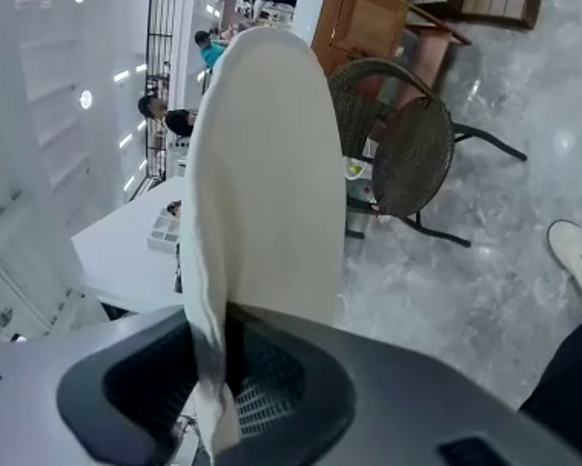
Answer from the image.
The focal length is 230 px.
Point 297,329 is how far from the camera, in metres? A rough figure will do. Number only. 0.09
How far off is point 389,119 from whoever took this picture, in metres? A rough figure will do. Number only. 0.91
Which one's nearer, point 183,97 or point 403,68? point 403,68
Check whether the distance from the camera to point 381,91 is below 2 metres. yes
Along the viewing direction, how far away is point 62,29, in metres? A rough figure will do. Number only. 2.28
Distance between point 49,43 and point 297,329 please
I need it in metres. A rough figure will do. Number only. 6.79
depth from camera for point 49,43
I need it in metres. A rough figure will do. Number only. 2.19
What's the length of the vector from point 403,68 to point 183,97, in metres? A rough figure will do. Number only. 7.02
